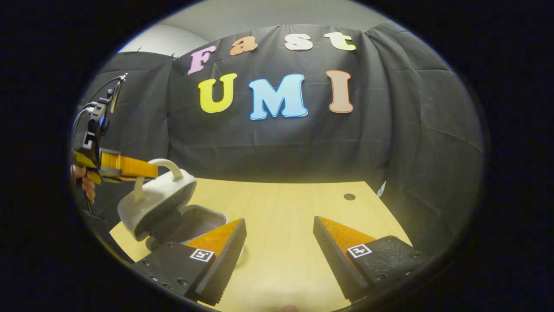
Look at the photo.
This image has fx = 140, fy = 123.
Compare the depth of the spot at x=267, y=133 and the spot at x=269, y=188. Which is farther? Format: JSON
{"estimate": "spot at x=267, y=133"}
Compare the depth of the spot at x=204, y=199 and the spot at x=310, y=261. Which is farther? Format: JSON
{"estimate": "spot at x=204, y=199"}
Compare the depth of the spot at x=320, y=98 and the spot at x=331, y=230. Which is farther? Format: JSON
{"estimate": "spot at x=320, y=98"}
How far away does the spot at x=319, y=124 sit from the point where this was shot in cm? Format: JSON
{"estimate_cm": 73.9}
how far away is the spot at x=331, y=230 from the spot at x=320, y=98
I need it in cm. Format: JSON
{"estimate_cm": 77.2}
